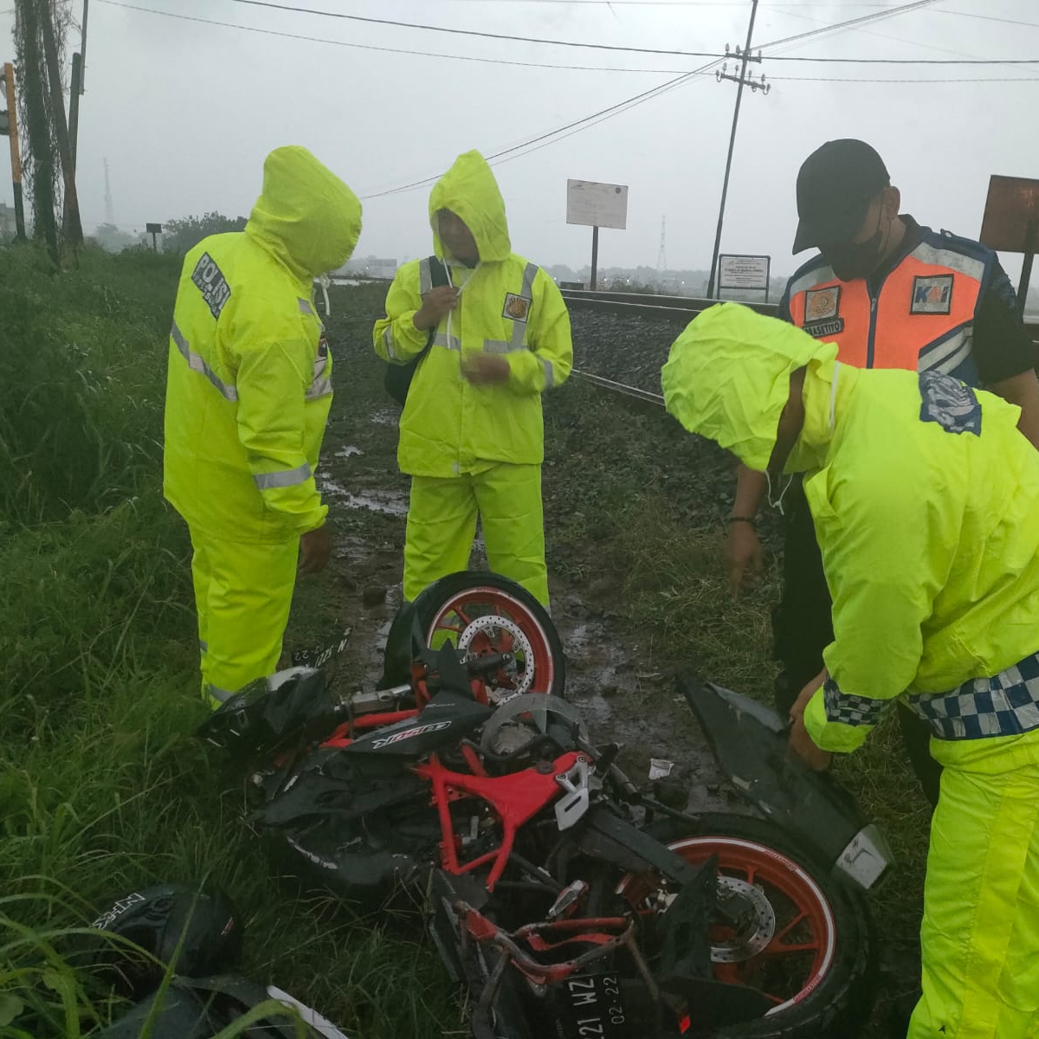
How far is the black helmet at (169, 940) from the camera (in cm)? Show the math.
Endpoints: (95, 958), (237, 913)
Actual span ≈ 33.6 cm
Span in the image = √((237 - 95)² + (958 - 913)²) = 149 px
Focal length ≈ 880 px
Distance = focal length × actual span / span in the image = 880 × 33.6 / 149 = 198.4 cm
